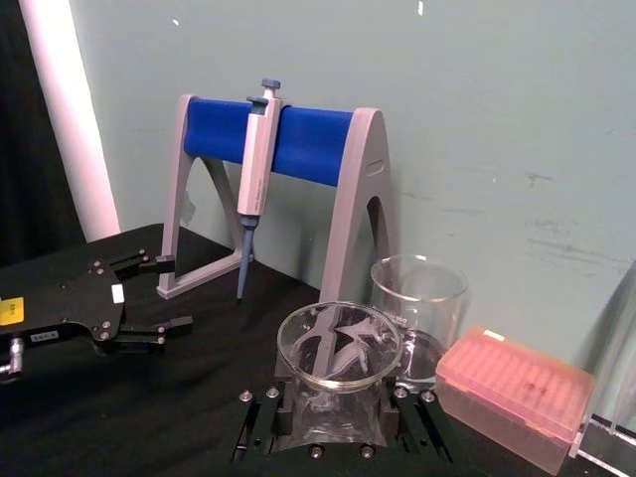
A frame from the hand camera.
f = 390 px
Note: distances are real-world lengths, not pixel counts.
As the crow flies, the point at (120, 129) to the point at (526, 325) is 87 cm.
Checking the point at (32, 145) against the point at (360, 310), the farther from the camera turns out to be the point at (32, 145).
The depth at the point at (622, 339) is 34 cm.
